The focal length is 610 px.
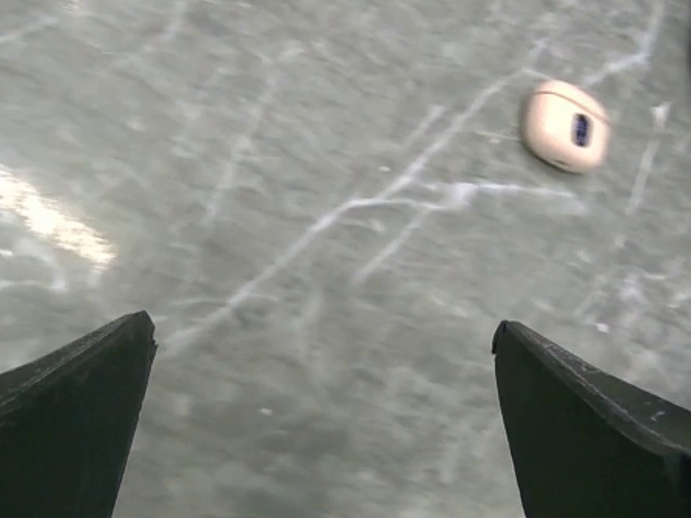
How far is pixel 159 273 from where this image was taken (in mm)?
236

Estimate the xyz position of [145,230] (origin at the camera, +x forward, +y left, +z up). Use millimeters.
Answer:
(235, 78, 11)

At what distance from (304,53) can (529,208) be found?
0.488 ft

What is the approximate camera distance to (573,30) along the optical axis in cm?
37.4

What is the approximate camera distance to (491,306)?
0.312 metres

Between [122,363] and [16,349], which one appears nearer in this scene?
[122,363]

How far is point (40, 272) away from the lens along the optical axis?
216 mm

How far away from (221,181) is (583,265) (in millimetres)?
215

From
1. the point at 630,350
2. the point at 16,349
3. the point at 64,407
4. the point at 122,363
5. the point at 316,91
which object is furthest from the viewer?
the point at 630,350

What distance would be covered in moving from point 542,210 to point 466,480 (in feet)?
0.498

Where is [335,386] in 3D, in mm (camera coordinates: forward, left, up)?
(264, 4, -56)

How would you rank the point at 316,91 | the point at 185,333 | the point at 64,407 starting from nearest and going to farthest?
the point at 64,407, the point at 185,333, the point at 316,91

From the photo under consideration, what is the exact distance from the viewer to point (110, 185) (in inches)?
9.11

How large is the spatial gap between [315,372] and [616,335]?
19.5 centimetres

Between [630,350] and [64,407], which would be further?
[630,350]

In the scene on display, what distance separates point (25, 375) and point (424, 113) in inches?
9.71

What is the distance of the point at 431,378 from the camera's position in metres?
0.288

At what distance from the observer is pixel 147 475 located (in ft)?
0.733

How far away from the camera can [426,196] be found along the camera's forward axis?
0.302 m

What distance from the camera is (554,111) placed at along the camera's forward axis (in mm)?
323

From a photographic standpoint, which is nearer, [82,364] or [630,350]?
[82,364]

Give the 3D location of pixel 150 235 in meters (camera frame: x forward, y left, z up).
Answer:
(0.236, 0.076, 0.009)

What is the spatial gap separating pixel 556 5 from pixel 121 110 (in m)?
0.272
